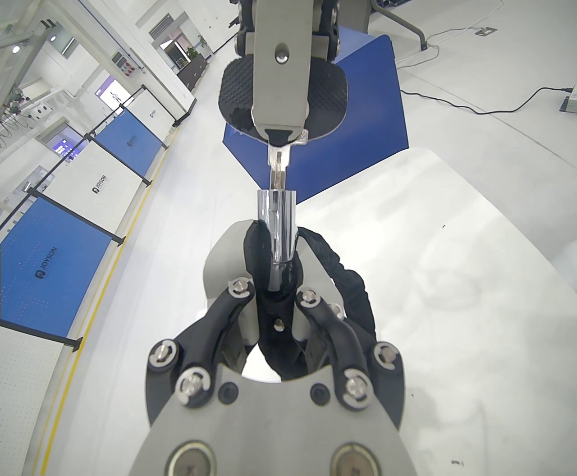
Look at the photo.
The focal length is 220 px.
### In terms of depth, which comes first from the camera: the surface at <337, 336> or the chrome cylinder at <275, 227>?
the surface at <337, 336>

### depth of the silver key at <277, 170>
105 millimetres

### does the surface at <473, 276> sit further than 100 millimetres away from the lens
yes

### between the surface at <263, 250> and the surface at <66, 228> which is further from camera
the surface at <66, 228>

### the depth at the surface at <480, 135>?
1043 millimetres

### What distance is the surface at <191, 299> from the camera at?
1557 millimetres

